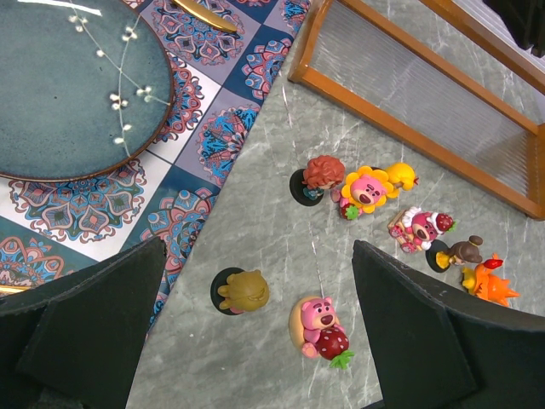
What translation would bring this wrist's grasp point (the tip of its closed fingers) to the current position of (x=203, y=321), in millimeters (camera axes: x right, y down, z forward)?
(-59, 93, 171)

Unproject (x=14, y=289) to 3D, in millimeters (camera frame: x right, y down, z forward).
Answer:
(-205, 66, 264)

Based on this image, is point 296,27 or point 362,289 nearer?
point 362,289

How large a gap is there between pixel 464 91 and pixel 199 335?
0.585 m

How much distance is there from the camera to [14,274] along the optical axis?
26.8cm

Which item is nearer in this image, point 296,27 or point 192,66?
point 192,66

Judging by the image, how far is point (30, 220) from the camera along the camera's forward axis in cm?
28.1

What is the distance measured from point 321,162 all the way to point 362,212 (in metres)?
0.091

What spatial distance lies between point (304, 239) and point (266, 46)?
0.813ft

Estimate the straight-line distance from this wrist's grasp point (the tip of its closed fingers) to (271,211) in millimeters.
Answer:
227

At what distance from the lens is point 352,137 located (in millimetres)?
452

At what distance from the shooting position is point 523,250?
1.790 feet

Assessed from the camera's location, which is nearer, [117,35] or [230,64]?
[117,35]

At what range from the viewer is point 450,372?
68 mm

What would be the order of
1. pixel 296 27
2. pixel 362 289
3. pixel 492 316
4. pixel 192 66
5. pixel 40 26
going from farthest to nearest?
1. pixel 296 27
2. pixel 192 66
3. pixel 40 26
4. pixel 362 289
5. pixel 492 316

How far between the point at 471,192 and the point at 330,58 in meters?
0.305

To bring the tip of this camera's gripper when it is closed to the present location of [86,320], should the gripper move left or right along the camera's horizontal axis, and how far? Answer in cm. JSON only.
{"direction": "left", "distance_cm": 4.3}

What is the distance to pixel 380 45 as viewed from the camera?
0.519 m

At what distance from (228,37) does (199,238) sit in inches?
9.81

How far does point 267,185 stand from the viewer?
1.256ft

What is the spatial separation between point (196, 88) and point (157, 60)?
0.165ft

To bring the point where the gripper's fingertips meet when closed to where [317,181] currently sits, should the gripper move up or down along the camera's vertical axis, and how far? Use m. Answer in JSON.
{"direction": "up", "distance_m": 0.044}

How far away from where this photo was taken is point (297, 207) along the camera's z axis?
392mm

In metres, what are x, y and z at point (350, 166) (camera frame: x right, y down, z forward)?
(0.104, -0.053, 0.439)

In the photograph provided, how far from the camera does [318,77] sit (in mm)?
421

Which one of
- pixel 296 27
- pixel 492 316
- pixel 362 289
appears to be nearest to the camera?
pixel 492 316

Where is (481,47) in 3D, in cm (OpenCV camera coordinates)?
(39.7, -30.1, 62.2)
